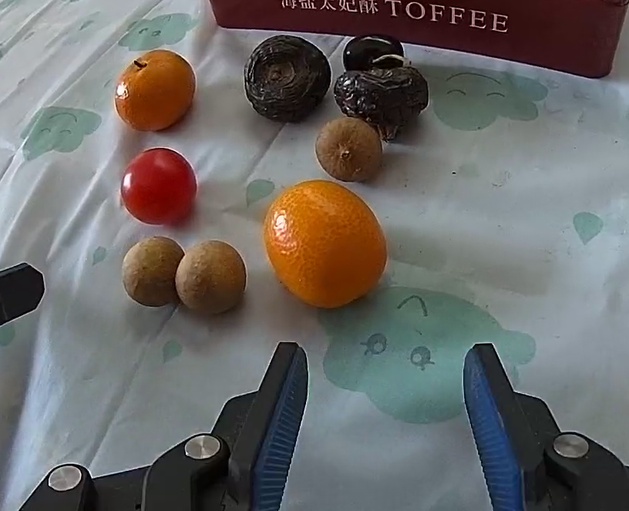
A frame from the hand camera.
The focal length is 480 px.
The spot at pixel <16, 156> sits 24.6 cm from the camera.
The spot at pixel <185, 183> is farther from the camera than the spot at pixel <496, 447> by 10.4 cm.
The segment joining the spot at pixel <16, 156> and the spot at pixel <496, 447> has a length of 29.1 cm.
